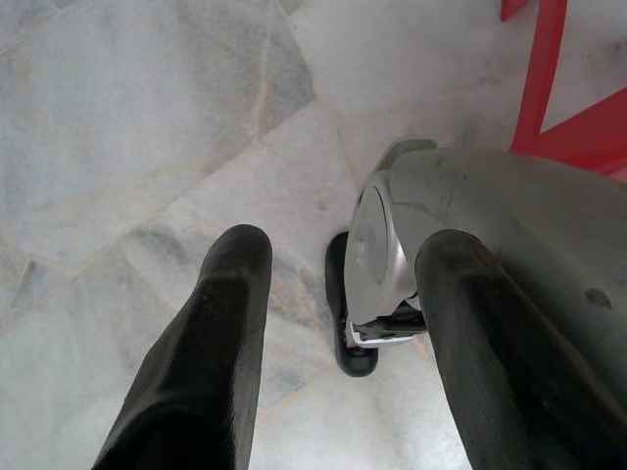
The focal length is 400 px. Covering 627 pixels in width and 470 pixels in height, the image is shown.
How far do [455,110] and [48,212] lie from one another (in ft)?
2.046

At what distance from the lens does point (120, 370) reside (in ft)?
1.910

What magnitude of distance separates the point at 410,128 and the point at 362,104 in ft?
0.261

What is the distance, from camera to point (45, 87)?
588 mm

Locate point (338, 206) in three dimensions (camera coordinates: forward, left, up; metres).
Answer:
(0.586, -0.031, 0.045)

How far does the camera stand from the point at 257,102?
0.589m

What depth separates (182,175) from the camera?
0.589 metres

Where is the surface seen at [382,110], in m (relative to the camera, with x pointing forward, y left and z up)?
(0.587, -0.097, 0.188)

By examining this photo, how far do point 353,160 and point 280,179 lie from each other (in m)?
0.111

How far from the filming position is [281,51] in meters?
0.591

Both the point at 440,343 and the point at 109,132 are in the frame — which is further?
the point at 109,132

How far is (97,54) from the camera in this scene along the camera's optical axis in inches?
23.24

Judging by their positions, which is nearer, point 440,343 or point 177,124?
point 440,343

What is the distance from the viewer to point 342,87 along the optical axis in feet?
1.930

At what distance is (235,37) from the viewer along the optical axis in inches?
23.30

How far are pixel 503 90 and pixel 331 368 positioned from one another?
0.485 metres

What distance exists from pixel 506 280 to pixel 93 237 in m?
0.633

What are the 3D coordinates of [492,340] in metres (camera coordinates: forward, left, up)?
(0.064, -0.028, -0.017)

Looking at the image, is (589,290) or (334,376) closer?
(589,290)

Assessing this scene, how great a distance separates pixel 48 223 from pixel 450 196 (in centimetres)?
63.1

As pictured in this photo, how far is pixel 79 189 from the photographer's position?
1.933ft
